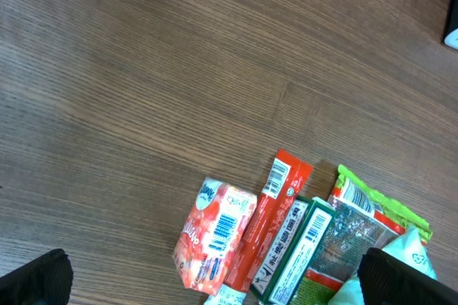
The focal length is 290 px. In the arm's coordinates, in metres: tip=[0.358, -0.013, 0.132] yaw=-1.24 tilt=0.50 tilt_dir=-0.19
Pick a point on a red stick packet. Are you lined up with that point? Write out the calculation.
Red stick packet: at (291, 170)
Spot straight below the gripper: (168, 198)
Offset right in the image ≈ 0.105 m
Offset up in the image ≈ 0.022 m
Image right, in the arm's axes = (cos(yaw), sin(yaw)) = (cos(-1.24), sin(-1.24)) = (0.325, -0.946)
Image up, in the arm's axes = (-sin(yaw), cos(yaw)) = (0.946, 0.325)
Move = offset right × image right + offset up × image up = 0.105 × (0.325, -0.946) + 0.022 × (0.946, 0.325) = (0.055, -0.092) m
New position = tip + move = (0.358, -0.013) + (0.055, -0.092) = (0.413, -0.105) m
Distance to move = √(0.055² + (-0.092)²) = 0.107 m
Lined up (within 0.02 m)? 0.107 ≥ 0.02, so no
